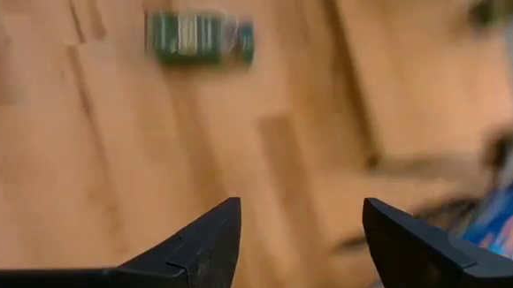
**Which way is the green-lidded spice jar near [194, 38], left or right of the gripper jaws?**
That's left.

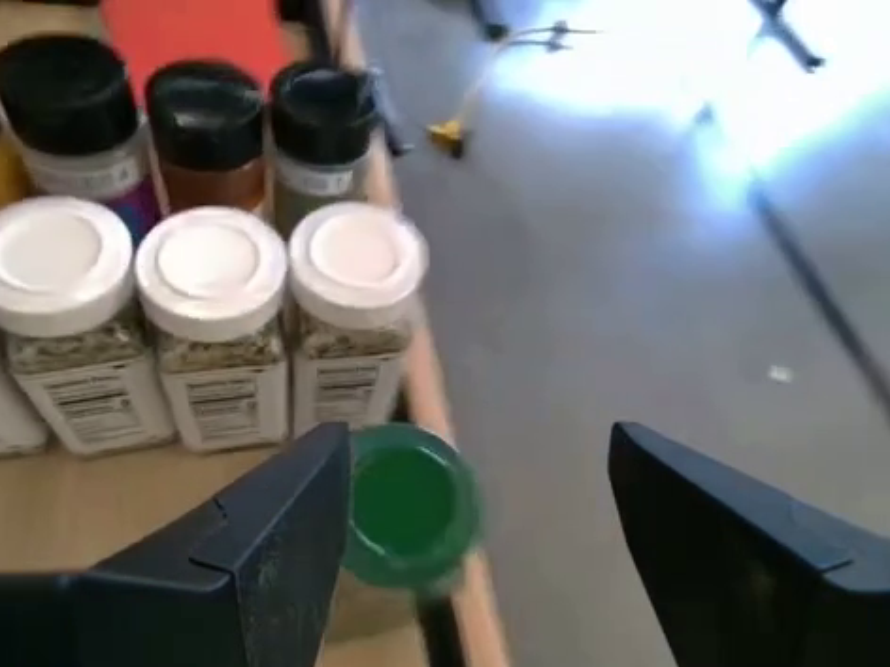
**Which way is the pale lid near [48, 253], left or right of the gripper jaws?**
That's left.

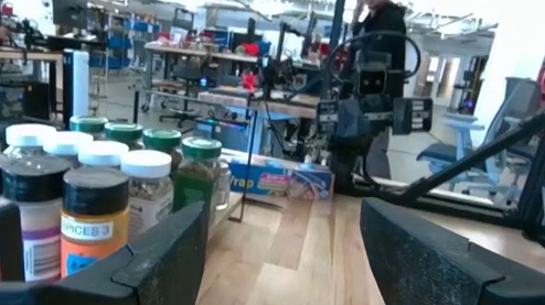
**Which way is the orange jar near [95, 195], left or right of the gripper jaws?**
That's left.

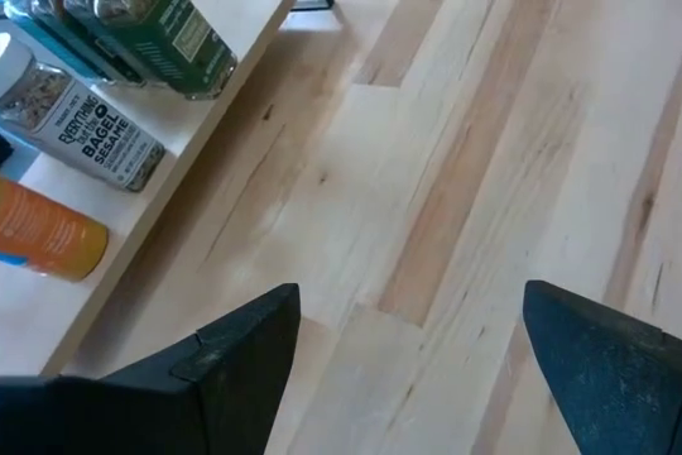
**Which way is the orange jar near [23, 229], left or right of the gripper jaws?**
That's left.

